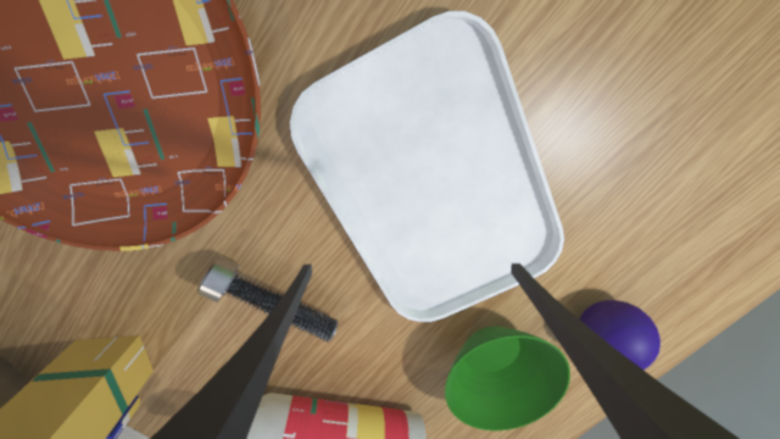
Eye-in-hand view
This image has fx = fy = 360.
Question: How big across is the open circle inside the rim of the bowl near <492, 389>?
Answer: 9.8 centimetres

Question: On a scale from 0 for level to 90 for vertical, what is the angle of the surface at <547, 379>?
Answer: 60°

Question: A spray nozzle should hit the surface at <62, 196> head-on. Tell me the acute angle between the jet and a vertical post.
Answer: 28°

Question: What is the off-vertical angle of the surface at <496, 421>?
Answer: 25°

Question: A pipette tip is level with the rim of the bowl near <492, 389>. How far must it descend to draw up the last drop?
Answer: 4.0 centimetres

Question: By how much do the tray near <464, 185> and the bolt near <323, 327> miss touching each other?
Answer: 4.4 centimetres

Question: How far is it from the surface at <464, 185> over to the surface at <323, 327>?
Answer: 15.2 centimetres

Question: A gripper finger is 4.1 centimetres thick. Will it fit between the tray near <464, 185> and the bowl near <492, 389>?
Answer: No

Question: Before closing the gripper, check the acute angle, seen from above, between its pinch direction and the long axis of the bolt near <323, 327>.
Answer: 33°

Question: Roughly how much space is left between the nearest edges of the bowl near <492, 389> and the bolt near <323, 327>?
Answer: 9.4 centimetres

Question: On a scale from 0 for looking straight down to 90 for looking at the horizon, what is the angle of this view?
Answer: 23°

